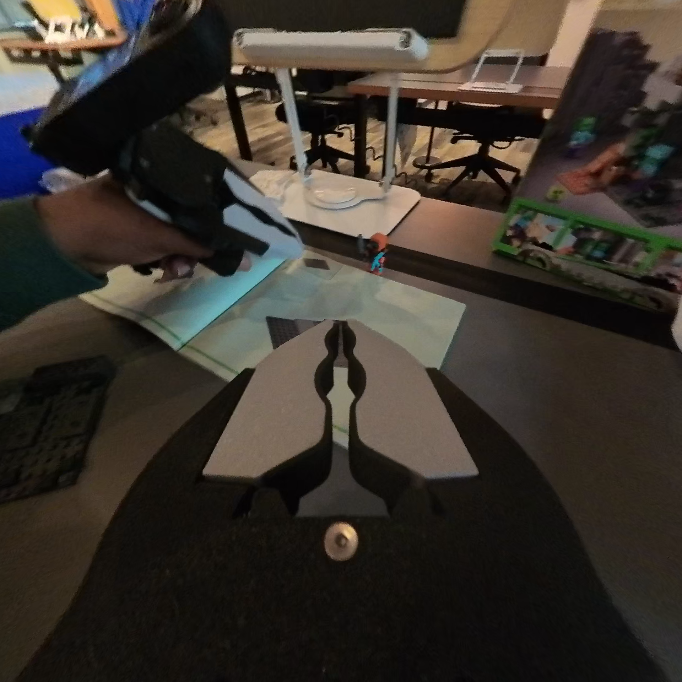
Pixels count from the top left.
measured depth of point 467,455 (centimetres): 6.8
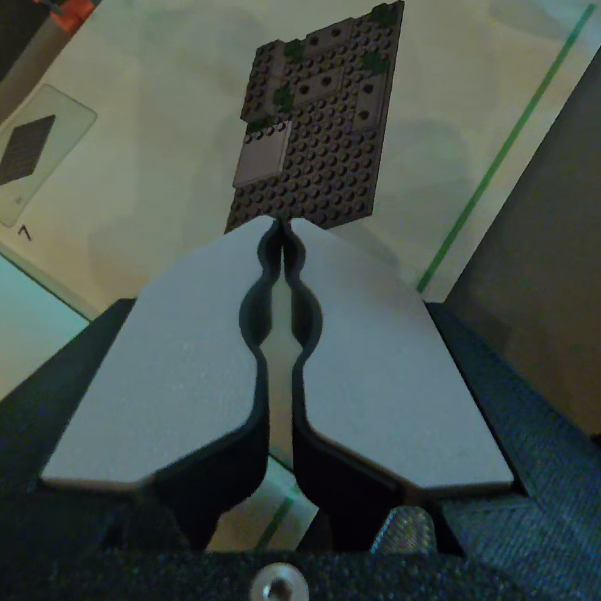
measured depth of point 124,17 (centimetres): 18.7
